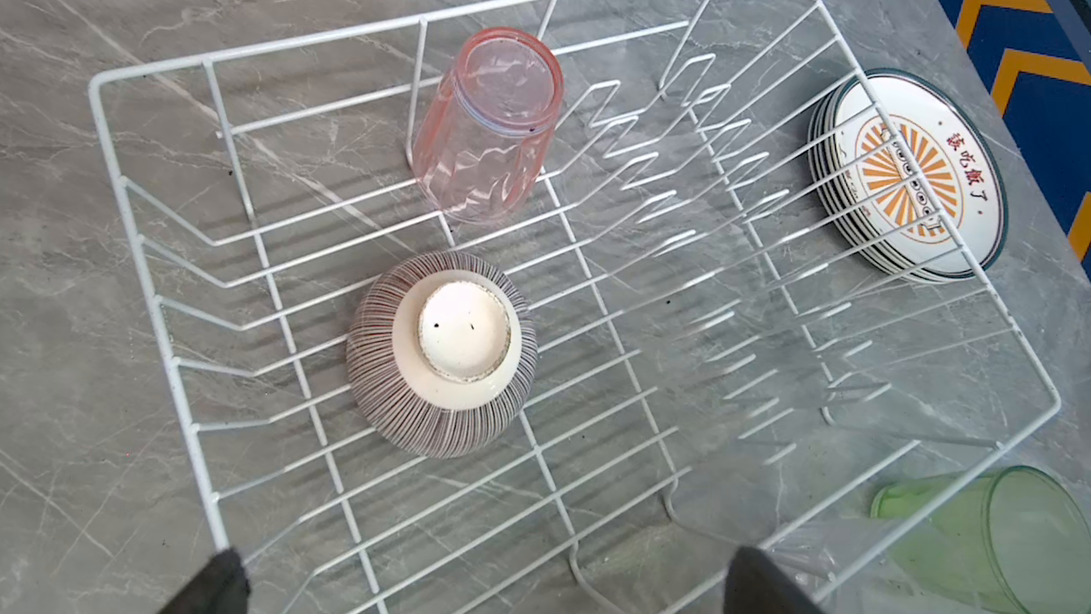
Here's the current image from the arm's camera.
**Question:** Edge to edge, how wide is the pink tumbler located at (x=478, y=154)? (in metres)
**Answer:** 0.068 metres or so.

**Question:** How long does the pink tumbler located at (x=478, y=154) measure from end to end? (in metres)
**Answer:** Roughly 0.112 metres at its longest.

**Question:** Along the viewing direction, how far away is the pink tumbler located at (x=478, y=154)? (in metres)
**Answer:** That's 0.326 metres.

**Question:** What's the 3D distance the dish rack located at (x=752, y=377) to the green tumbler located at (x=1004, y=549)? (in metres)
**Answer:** That's roughly 0.159 metres.

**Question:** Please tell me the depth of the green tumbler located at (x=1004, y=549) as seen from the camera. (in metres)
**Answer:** I'd say 0.343 metres.

